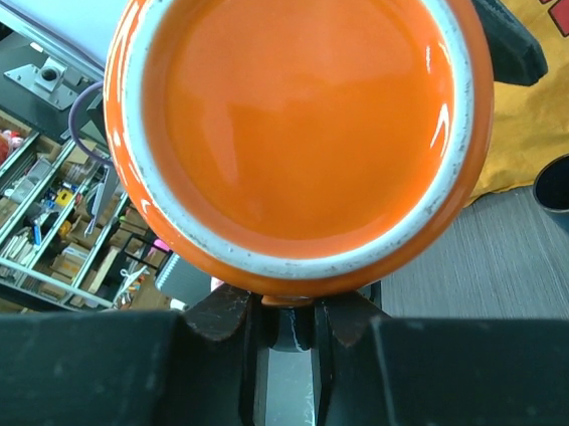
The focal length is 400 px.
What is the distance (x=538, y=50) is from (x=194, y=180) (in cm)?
13.0

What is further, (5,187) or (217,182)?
(5,187)

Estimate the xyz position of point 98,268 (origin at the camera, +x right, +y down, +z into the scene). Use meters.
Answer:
(-1.669, 0.499, 3.579)

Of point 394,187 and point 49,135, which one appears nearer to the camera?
point 394,187

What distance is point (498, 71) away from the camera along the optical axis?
0.150 m

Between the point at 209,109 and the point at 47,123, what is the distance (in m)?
0.836

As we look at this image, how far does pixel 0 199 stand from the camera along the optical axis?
3.401 m

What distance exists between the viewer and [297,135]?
0.085 metres

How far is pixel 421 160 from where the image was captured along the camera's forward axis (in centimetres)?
8.5

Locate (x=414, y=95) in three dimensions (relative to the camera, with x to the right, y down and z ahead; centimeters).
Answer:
(2.8, -2.5, 8.4)

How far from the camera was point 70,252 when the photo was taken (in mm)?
3521

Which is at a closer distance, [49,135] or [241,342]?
[241,342]

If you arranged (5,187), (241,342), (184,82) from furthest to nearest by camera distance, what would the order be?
(5,187)
(184,82)
(241,342)

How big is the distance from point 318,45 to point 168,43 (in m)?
0.031

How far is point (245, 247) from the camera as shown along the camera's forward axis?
0.084m

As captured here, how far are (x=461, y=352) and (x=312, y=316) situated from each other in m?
0.079

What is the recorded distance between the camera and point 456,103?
0.261ft

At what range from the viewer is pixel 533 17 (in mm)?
394

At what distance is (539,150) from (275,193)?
0.445 m

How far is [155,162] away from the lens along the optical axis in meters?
0.081

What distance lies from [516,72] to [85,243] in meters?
3.941

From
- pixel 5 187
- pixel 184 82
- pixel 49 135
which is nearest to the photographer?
pixel 184 82

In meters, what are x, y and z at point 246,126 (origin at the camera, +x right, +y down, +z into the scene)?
(-0.008, -0.019, 0.086)
